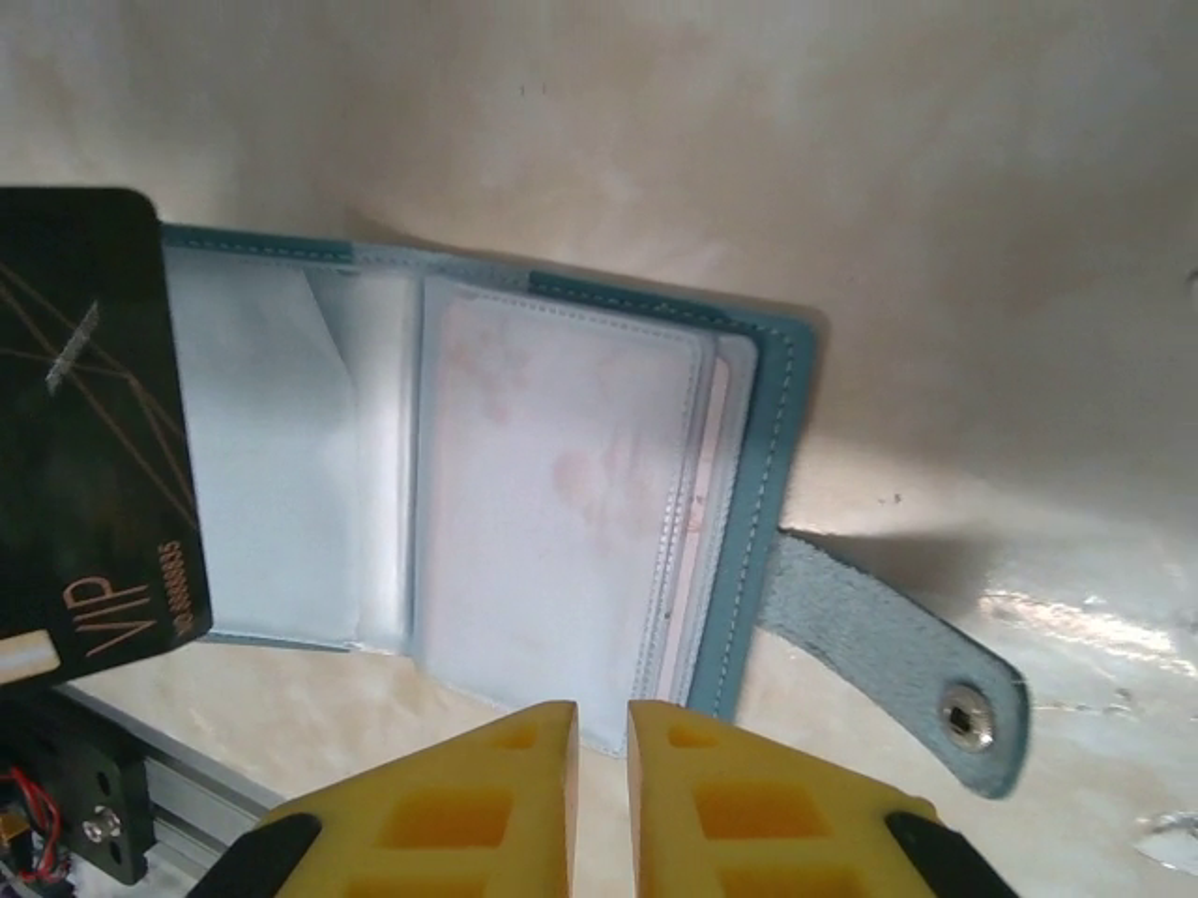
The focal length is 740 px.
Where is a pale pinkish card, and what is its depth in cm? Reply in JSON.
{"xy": [553, 487], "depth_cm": 14.8}
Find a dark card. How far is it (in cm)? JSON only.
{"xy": [85, 431], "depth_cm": 10.7}
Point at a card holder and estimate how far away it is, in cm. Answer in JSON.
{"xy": [759, 431], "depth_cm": 13.6}
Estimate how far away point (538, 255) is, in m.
0.149
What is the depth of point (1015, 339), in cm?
11.8
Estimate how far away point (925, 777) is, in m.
0.146
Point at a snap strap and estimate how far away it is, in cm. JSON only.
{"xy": [880, 638], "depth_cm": 12.8}
